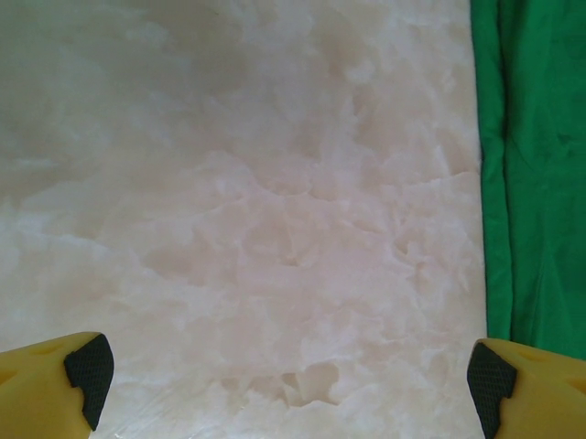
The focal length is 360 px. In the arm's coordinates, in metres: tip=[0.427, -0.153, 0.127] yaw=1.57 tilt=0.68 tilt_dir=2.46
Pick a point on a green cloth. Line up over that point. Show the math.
Green cloth: at (529, 41)
Going straight down, the gripper lands at: (195, 296)
Gap right in the image ≈ 0.250 m
Gap up in the image ≈ 0.190 m
Image right, in the arm's axes = (cos(yaw), sin(yaw)) = (cos(1.57), sin(1.57)) = (0.001, 1.000)
Image up, in the arm's axes = (-sin(yaw), cos(yaw)) = (-1.000, 0.001)
Move = gap right · image right + gap up · image up = 0.250 · (0.001, 1.000) + 0.190 · (-1.000, 0.001) = (-0.190, 0.250) m
New position = tip + move = (0.427, -0.153) + (-0.190, 0.250) = (0.237, 0.097) m
Distance to move = √((-0.190)² + 0.250²) = 0.314 m
Lined up to begin with (within 0.02 m)? 0.314 ≥ 0.02, so no
